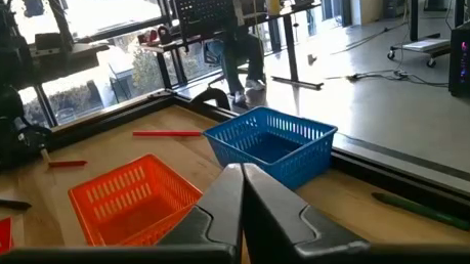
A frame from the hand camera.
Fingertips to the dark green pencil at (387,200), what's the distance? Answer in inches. 11.8
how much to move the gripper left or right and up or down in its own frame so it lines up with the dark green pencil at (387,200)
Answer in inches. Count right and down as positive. 6.7, 5.7
